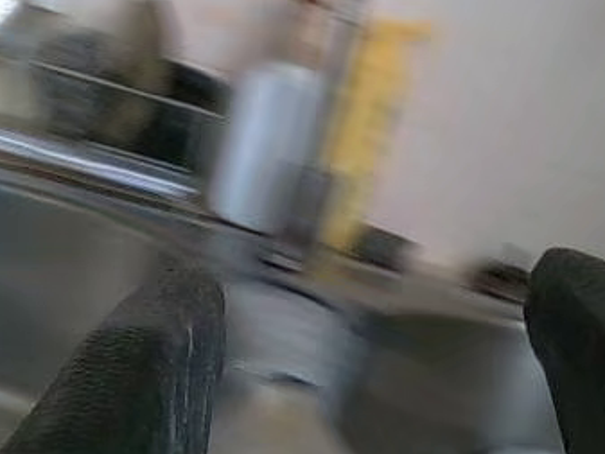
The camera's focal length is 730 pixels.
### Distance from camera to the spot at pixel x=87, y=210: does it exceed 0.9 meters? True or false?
false

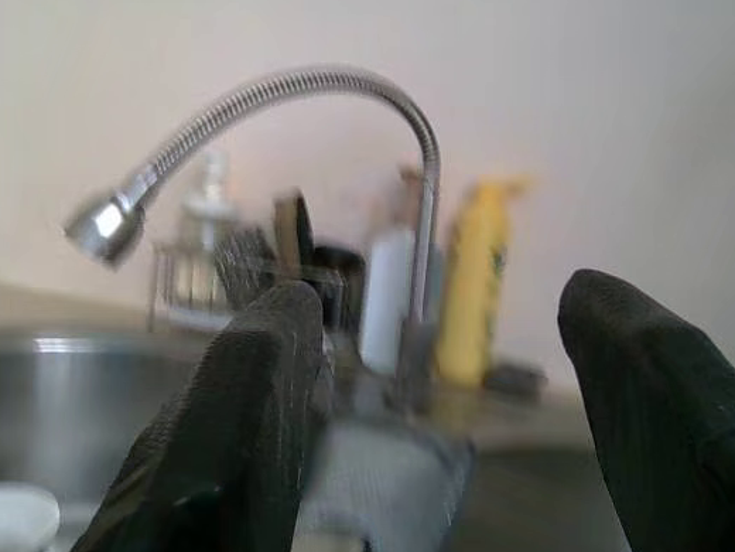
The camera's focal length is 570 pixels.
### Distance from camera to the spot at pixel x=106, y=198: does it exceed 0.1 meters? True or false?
true

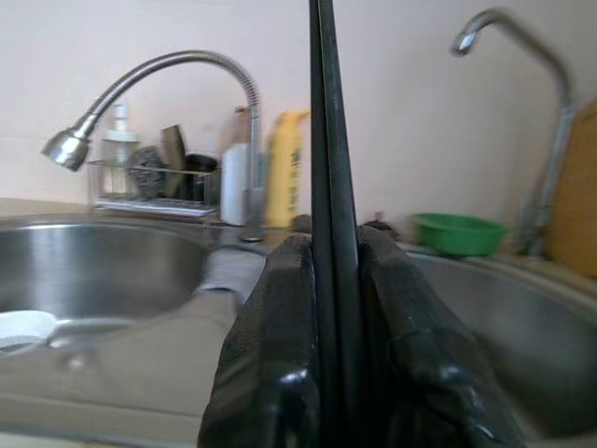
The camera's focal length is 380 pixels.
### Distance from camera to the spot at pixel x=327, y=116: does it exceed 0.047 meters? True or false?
true

